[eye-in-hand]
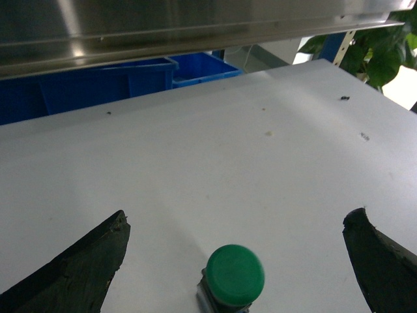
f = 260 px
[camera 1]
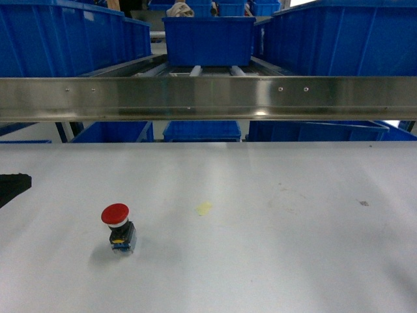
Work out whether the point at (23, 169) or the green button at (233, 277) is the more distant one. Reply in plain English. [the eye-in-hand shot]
Of the point at (23, 169) and the green button at (233, 277), the more distant from the viewpoint is the point at (23, 169).

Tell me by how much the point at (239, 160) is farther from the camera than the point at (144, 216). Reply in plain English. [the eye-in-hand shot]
Relative to the camera, the point at (239, 160) is deeper than the point at (144, 216) by 7.4 centimetres.

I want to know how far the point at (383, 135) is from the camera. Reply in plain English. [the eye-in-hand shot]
The distance from the camera to the point at (383, 135) is 43.0 centimetres.

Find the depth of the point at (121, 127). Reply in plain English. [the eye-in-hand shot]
The camera sees the point at (121, 127) at a depth of 35.4 centimetres.

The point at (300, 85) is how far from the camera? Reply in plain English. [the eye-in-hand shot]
The point at (300, 85) appears at a camera distance of 50.3 centimetres.

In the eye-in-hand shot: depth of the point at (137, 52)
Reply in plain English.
The camera sees the point at (137, 52) at a depth of 32.4 centimetres.

